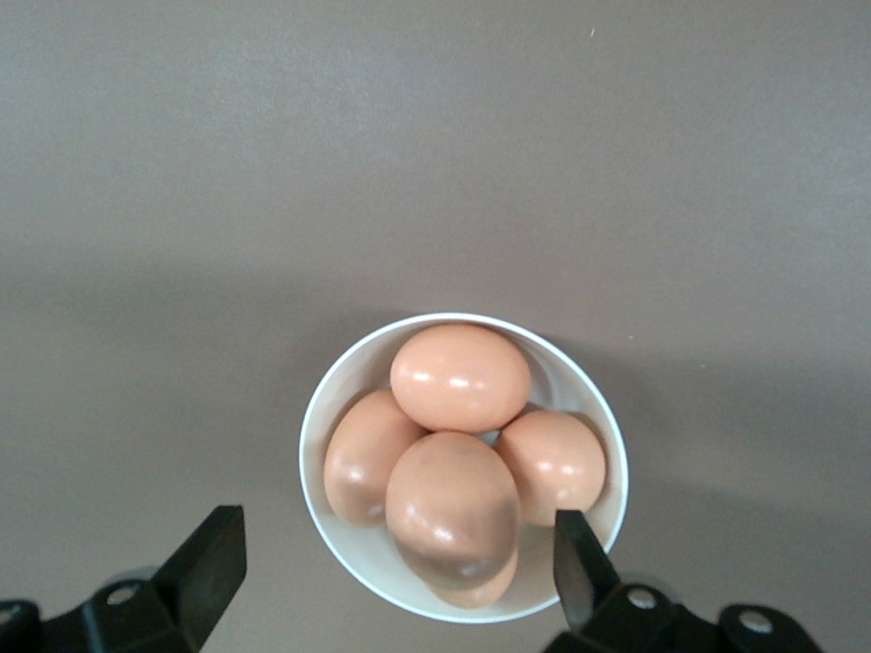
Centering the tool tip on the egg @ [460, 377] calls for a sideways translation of 1.9 cm right.
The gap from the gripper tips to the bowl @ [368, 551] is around 5.8 cm.
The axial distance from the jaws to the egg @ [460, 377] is 2.5 cm.
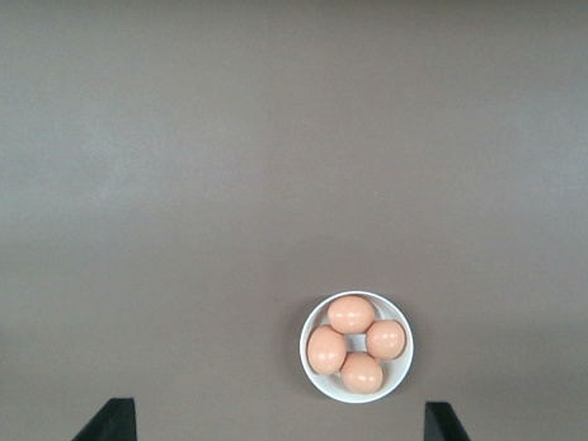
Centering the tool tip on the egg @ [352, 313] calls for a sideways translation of 5.2 cm right.
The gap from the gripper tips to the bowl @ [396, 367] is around 38.8 cm.
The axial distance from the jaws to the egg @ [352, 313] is 35.0 cm.
